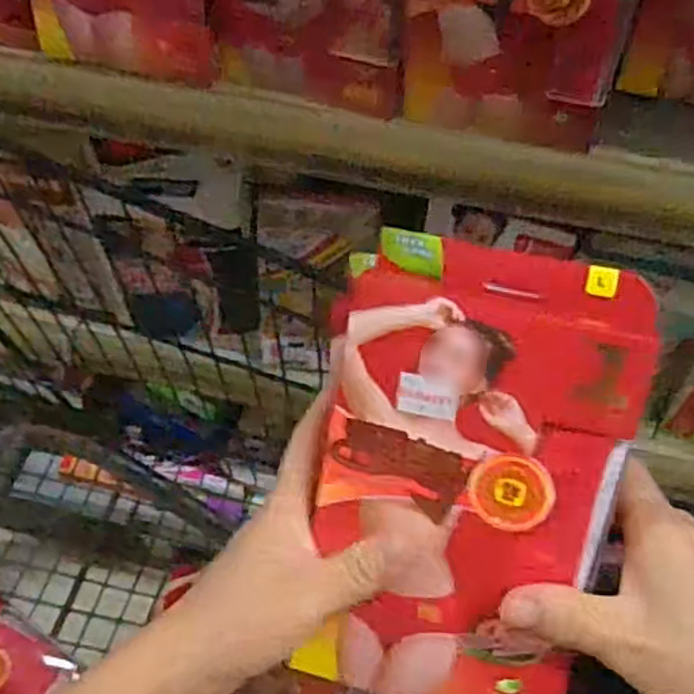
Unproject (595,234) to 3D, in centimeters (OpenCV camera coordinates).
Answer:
(19.8, -8.8, 61.3)

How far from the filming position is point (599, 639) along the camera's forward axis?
0.280 m

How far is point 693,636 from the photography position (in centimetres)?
27.5

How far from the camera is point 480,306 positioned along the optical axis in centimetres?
31.4

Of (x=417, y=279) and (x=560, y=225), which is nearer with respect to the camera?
(x=417, y=279)

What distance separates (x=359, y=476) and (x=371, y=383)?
3.9 centimetres

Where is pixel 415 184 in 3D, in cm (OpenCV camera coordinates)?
(5.7, -12.8, 62.7)

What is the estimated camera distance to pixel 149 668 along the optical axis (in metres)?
0.301

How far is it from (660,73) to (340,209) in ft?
0.874

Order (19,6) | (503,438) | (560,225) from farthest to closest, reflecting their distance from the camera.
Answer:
(560,225), (19,6), (503,438)

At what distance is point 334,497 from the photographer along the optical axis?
0.322m

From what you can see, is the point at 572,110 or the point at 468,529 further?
the point at 572,110

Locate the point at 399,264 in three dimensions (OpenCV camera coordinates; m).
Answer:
(0.022, -0.033, 0.322)

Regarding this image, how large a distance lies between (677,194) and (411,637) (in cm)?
41.0

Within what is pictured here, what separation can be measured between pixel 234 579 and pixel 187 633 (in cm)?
2.7

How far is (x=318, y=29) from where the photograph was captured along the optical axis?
1.517ft

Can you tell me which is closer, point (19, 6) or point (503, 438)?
point (503, 438)

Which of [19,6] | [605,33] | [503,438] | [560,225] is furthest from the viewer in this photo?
[560,225]

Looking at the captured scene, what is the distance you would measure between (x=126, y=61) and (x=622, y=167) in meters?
0.358

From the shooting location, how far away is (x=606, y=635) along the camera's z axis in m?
0.280

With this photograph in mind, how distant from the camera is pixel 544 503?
296 mm

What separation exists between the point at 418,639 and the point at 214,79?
366 mm

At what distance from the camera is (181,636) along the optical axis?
0.309 m
